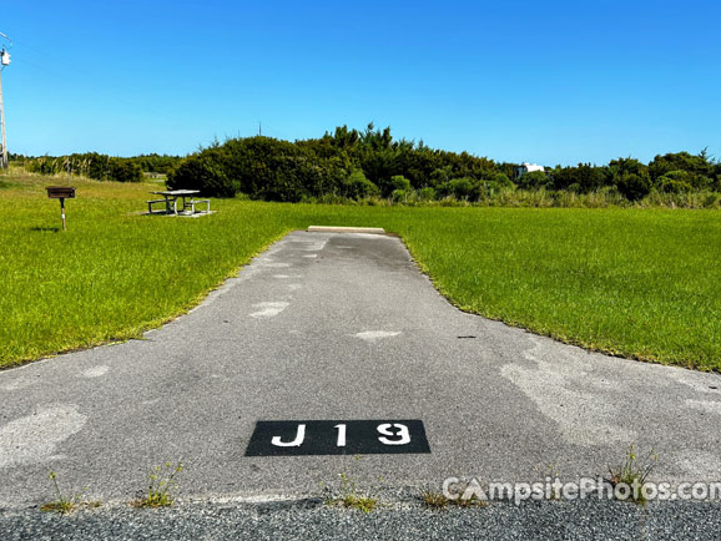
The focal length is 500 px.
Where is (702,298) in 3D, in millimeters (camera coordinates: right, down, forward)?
(4963, 406, 7295)

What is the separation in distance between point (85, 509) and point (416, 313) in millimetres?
4402

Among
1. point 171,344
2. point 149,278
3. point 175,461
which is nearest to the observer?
point 175,461

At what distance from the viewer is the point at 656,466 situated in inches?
118

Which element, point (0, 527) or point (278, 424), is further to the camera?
point (278, 424)

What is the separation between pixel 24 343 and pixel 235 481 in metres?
3.36

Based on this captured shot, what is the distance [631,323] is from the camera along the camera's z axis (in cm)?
594

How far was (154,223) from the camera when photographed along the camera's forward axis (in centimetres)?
1455

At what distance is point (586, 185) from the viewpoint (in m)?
31.2

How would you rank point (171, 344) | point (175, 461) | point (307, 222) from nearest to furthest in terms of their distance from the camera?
point (175, 461)
point (171, 344)
point (307, 222)

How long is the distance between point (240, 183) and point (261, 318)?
2037 centimetres

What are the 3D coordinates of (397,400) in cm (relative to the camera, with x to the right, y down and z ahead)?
(28, 99, 384)

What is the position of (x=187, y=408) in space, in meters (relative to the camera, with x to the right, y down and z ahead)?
(-1.26, 1.00, 3.67)

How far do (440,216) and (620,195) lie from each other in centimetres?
1328

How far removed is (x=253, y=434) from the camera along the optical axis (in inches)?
130

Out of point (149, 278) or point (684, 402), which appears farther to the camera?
point (149, 278)

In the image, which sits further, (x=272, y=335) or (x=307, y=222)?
(x=307, y=222)

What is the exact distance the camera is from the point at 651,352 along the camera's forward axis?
499 centimetres

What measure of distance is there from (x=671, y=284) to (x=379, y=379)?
6.35m

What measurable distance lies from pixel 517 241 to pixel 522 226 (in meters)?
3.88

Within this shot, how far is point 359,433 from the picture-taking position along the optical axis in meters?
3.33

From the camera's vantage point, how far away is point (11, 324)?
544cm

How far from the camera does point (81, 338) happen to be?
5065 mm
